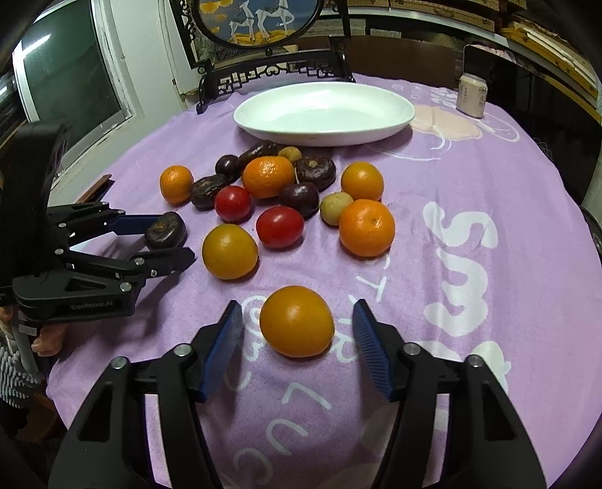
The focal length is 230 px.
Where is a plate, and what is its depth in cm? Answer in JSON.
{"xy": [323, 112], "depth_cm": 31.5}
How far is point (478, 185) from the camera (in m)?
0.18
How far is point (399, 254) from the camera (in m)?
0.15
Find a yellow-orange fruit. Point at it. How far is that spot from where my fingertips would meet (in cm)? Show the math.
Where the fingertips would meet: pixel (299, 309), depth ≈ 12.9 cm
Yellow-orange fruit: pixel (297, 321), depth ≈ 10.0 cm
Ahead = object depth − fingertip depth = 10.0 − 12.9 = -2.9 cm
Right of the fingertips ≈ -0.1 cm
Down from the fingertips ≈ -0.3 cm
Straight-line distance = √(ahead² + right² + down²) = √((-2.9)² + (-0.1)² + (-0.3)²) = 2.9 cm
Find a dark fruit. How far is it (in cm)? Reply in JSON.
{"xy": [165, 230], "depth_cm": 16.8}
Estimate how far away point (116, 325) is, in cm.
13.5
